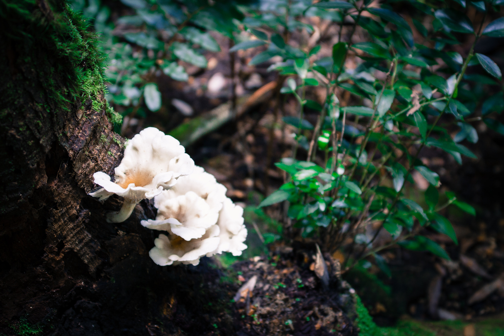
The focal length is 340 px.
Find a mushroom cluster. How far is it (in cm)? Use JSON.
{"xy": [175, 200], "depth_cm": 29.4}
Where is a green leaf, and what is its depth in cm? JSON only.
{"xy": [425, 246], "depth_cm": 37.9}
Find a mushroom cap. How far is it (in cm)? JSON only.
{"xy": [145, 167], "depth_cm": 26.7}
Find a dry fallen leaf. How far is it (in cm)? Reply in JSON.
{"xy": [321, 268], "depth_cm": 34.8}
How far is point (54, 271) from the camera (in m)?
0.26
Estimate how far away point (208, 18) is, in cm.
47.1
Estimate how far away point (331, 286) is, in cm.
35.9
